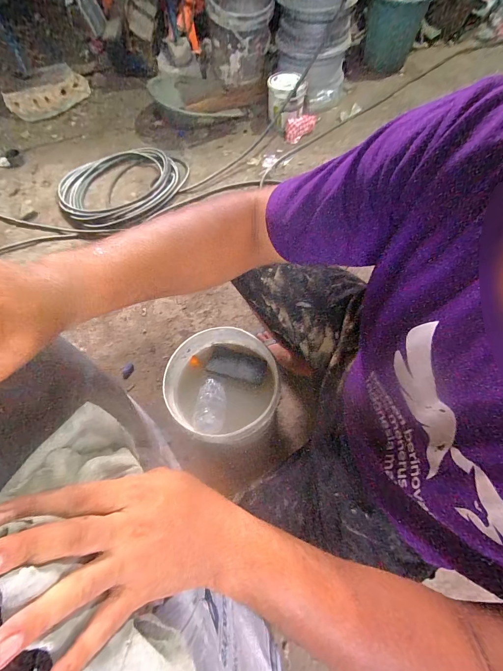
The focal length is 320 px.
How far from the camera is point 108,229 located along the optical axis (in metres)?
1.274

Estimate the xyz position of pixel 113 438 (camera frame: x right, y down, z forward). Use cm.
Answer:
(-12.8, 9.5, 29.2)

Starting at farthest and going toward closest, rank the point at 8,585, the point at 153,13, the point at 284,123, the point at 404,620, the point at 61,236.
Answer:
the point at 153,13 → the point at 284,123 → the point at 61,236 → the point at 404,620 → the point at 8,585

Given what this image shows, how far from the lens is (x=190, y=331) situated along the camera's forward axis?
1.049m

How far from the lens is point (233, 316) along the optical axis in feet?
3.489

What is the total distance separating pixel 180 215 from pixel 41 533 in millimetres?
282

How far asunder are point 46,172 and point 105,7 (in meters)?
1.180

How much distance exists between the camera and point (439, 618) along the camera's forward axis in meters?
0.261

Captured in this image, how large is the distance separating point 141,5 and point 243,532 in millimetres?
2322

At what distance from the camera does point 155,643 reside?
0.243 meters

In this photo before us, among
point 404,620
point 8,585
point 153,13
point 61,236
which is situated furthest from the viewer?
point 153,13

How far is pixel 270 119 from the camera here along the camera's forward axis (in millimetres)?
1471

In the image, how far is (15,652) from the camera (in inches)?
6.01

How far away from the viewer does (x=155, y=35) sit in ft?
5.418

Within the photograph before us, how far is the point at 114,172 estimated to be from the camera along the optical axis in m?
1.441

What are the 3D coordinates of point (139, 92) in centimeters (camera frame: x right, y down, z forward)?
(-59.4, -128.8, 167.8)

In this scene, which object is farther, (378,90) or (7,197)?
(378,90)

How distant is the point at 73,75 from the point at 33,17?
0.306 meters

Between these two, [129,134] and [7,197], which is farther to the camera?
[129,134]

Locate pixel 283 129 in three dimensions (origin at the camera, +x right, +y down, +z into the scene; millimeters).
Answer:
(149, -968, 1490)

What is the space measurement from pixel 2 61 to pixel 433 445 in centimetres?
260.9

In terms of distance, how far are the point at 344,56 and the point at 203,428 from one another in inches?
75.28

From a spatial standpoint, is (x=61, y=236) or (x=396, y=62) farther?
(x=396, y=62)
